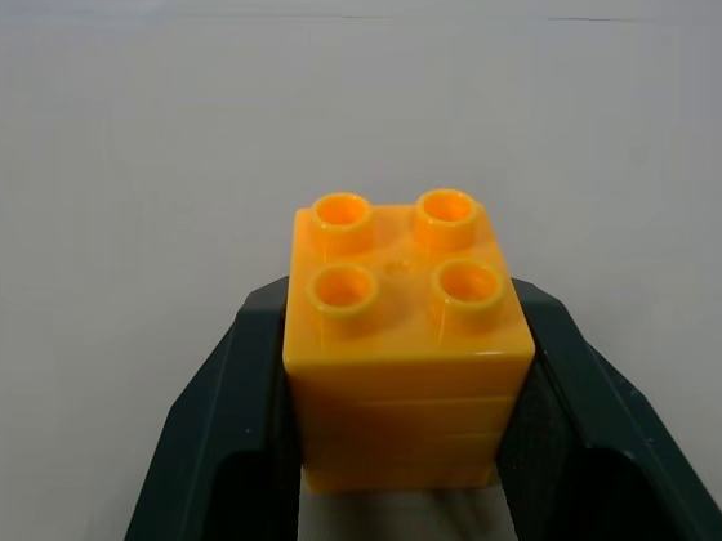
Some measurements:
depth to the orange-yellow cube located at (404, 354) - 6.4 cm
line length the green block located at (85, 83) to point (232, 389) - not in this picture
camera depth of point (338, 398) - 6.8 cm
